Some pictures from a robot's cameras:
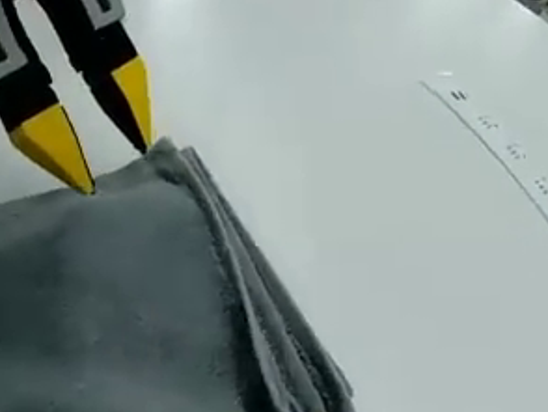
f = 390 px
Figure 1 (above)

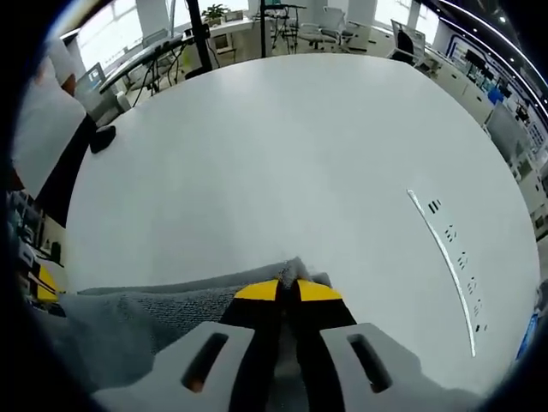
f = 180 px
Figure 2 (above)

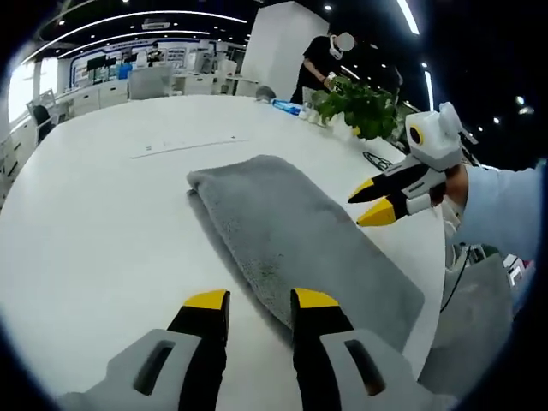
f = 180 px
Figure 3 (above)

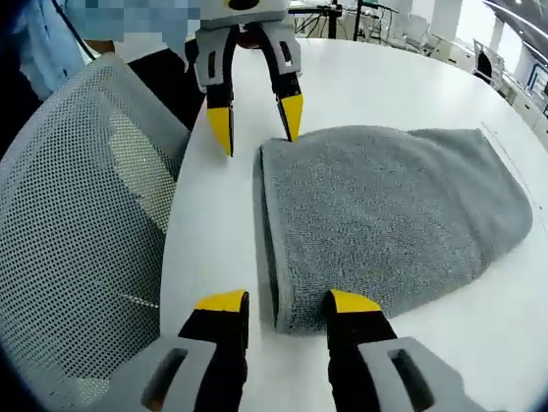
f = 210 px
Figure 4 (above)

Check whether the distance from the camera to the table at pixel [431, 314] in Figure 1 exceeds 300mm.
no
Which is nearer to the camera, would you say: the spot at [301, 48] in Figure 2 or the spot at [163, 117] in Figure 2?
the spot at [163, 117] in Figure 2
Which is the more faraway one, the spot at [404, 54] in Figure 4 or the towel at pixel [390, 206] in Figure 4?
the spot at [404, 54] in Figure 4
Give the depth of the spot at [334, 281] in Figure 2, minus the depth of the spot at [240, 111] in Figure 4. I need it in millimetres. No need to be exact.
-126mm
